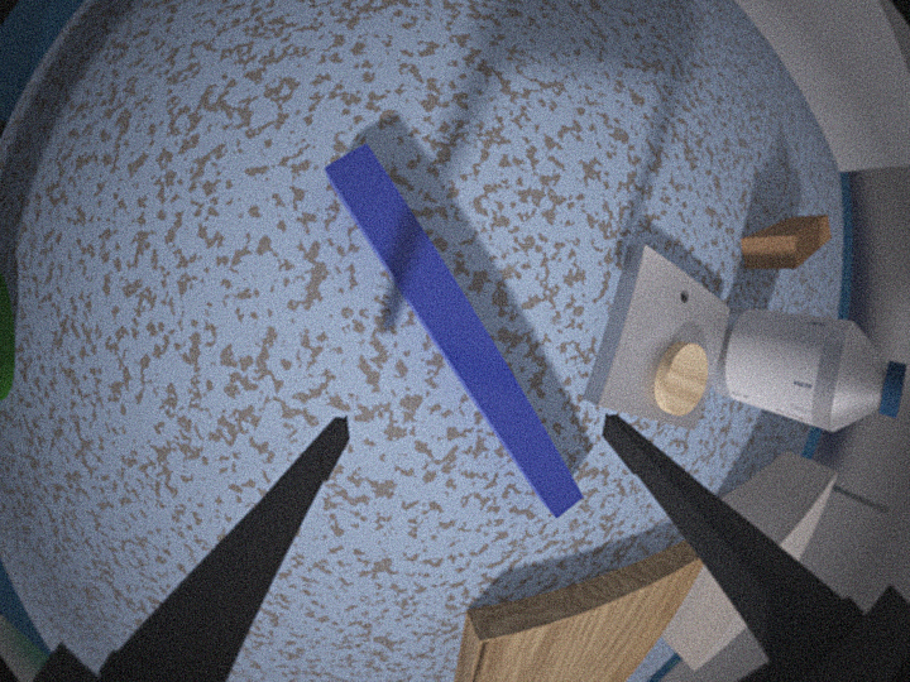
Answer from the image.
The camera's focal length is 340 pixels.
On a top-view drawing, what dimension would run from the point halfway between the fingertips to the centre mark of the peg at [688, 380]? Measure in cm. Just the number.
12.7

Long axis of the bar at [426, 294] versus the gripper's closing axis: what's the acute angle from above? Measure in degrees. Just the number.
57

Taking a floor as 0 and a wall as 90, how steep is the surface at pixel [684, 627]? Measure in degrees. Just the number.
90

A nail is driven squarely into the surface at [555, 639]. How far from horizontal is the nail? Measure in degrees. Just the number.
90

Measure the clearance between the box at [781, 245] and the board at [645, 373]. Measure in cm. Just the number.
5.6

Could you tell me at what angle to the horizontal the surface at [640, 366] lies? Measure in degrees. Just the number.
0

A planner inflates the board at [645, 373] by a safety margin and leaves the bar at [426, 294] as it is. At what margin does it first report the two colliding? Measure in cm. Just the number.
2.8

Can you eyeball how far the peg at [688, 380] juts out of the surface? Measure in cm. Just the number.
0.8

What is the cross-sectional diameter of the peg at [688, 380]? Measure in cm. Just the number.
4.1

